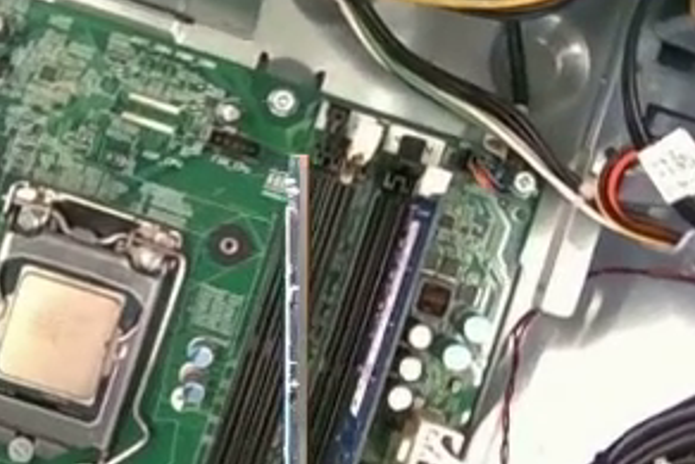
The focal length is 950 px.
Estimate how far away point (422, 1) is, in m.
0.239
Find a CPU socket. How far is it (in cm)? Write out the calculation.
Location: (82, 296)
Edges: (39, 455), (106, 207)
Size in pixels = sqrt((106 - 39)^2 + (455 - 207)^2) = 257 px
Actual size: about 7.2 cm
Depth = focal length * actual size / size in pixels = 950 * 7.2 / 257 = 26.6 cm
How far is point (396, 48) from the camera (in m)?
0.262
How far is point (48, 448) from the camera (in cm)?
26.3
